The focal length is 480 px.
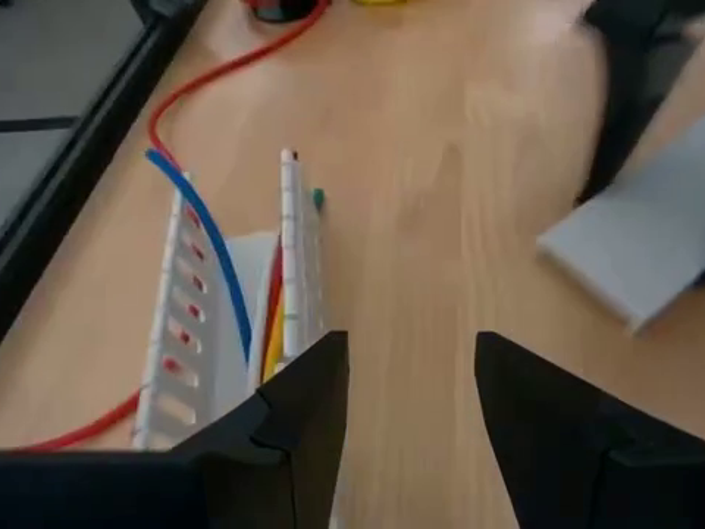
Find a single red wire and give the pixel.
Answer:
[232, 68]

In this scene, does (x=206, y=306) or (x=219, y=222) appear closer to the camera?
(x=206, y=306)

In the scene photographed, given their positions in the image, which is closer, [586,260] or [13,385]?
[586,260]

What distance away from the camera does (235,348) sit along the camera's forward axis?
20.6cm

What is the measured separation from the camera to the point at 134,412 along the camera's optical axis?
0.657 ft

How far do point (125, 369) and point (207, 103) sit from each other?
7.26 inches

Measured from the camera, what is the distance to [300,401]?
0.230 ft

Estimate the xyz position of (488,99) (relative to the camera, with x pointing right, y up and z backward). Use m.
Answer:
(0.076, 0.093, -0.264)

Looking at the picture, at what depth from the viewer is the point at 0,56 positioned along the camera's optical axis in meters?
2.265

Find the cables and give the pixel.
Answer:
(266, 310)

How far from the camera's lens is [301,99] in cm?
29.9

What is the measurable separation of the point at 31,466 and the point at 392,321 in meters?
0.169

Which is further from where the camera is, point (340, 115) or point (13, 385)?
point (340, 115)

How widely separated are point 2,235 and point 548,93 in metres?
0.301

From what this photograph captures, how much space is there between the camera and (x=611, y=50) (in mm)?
180

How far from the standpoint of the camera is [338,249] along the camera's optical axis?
0.743 feet

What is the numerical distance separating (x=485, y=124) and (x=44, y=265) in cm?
24.6

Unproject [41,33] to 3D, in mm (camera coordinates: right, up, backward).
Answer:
(-1477, 1102, -2323)

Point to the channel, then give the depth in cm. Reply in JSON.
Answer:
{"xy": [232, 316], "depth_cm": 21.6}

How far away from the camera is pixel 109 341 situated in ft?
0.732
